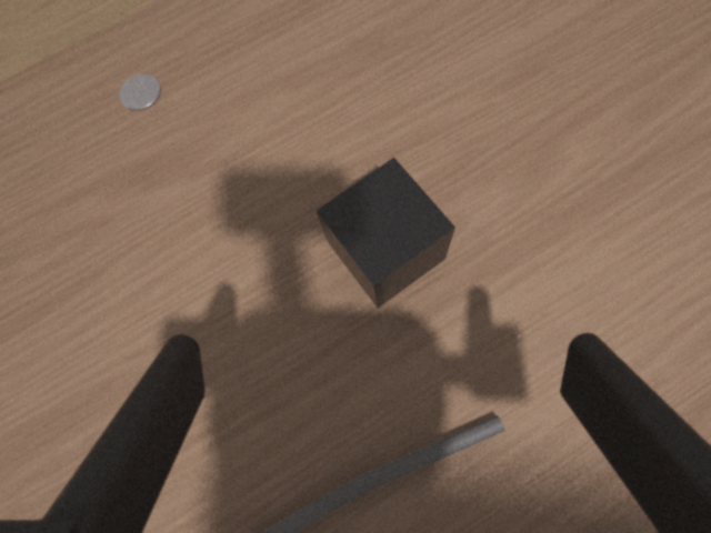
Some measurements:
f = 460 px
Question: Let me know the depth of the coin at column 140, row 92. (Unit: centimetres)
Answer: 23.0cm.

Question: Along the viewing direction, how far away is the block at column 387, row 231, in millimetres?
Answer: 161mm.

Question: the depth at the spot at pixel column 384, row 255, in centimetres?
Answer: 15.8cm.

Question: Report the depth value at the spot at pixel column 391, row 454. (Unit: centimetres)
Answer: 17.2cm.

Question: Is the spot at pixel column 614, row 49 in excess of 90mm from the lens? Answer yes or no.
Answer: Yes.

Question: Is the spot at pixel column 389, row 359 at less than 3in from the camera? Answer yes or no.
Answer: No.

